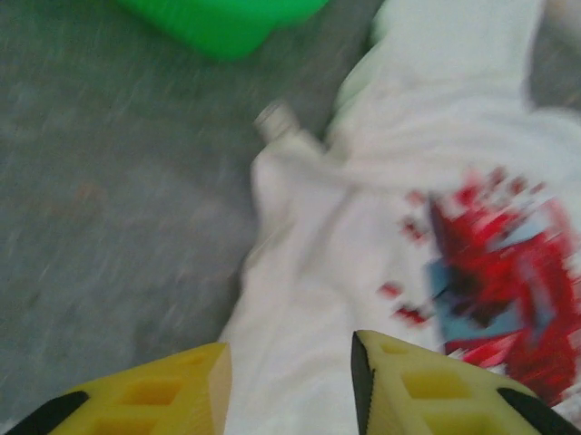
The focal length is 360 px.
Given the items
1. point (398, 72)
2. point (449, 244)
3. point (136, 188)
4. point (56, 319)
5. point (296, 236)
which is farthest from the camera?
point (398, 72)

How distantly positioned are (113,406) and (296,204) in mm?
219

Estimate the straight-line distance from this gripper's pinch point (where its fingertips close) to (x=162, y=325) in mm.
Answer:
162

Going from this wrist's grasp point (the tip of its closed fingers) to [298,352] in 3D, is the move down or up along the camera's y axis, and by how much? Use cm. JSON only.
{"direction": "down", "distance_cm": 5.4}

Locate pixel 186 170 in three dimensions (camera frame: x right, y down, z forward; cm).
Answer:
(-7.1, -3.4, 25.4)

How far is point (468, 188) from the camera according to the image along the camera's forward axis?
324mm

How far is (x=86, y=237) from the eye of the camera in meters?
0.227

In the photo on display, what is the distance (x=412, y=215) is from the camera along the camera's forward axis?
11.75 inches

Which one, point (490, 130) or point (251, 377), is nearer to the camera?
point (251, 377)

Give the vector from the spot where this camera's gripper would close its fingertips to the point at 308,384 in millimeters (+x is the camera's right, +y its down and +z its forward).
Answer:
(14, 76, 143)

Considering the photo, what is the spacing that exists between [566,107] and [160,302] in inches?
18.00

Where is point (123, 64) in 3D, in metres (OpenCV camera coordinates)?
(-0.118, -0.111, 0.255)

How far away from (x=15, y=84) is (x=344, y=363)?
28.8 cm

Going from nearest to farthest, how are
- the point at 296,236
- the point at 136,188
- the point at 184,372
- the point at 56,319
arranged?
the point at 184,372
the point at 56,319
the point at 136,188
the point at 296,236

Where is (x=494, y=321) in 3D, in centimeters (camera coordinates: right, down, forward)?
(17.5, 8.6, 29.7)

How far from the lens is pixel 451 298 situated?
0.941ft

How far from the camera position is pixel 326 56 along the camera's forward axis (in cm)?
30.9

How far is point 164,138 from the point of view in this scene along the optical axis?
0.833ft

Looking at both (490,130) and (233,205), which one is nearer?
(233,205)

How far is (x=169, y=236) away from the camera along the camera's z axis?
24.2cm

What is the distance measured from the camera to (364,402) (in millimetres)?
80

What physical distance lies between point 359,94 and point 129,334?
0.842ft

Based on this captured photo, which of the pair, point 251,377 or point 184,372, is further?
point 251,377

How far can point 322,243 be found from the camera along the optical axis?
0.893 feet

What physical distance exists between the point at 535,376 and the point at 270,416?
0.765 feet

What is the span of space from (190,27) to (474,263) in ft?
0.937

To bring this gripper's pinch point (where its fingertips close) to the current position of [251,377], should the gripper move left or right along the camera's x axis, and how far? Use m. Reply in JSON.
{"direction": "left", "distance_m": 0.023}
